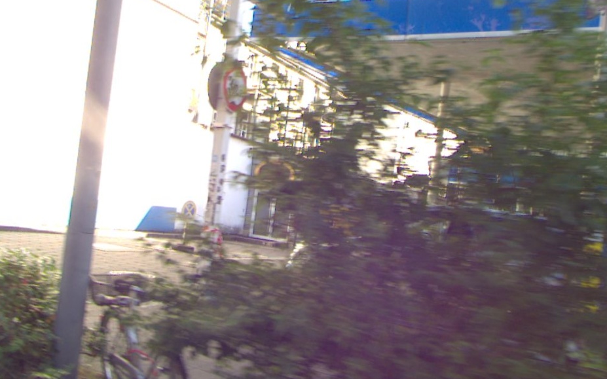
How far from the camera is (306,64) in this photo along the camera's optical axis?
121 inches

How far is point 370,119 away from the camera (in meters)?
3.44

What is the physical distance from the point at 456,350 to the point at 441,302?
3459 millimetres

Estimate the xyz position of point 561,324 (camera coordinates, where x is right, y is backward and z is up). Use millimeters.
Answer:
(898, -2329, -457)

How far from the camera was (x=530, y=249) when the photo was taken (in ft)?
9.06

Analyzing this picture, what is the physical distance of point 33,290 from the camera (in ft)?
15.4

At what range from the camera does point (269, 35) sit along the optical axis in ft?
10.2

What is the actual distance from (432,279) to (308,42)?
48.0 inches

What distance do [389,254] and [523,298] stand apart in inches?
26.0

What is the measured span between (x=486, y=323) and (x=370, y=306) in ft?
1.49

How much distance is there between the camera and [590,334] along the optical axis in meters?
2.26

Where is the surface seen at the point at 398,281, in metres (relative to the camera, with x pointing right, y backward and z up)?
(0.45, -3.09, -0.42)

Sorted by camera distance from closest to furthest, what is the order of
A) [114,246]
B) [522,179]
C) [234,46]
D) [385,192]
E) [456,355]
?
[522,179], [234,46], [385,192], [456,355], [114,246]

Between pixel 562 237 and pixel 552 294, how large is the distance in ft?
0.96

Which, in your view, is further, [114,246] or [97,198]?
[114,246]

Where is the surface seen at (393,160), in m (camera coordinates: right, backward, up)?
(0.43, -3.18, 0.13)

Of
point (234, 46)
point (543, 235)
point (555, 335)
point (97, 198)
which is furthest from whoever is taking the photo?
point (97, 198)

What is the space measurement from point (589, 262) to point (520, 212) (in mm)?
337

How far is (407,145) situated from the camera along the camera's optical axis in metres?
3.08

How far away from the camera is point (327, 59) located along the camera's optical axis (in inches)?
123

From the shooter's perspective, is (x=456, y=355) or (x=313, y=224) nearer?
(x=313, y=224)

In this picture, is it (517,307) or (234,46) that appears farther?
(234,46)

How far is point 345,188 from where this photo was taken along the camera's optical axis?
114 inches
